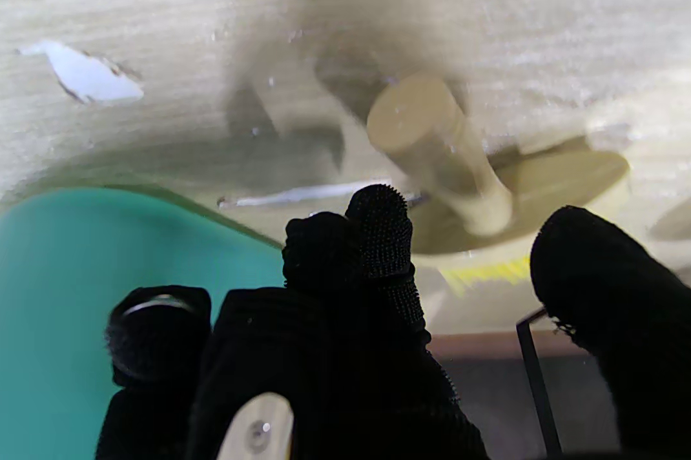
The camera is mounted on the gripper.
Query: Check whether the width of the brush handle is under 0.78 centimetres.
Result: No
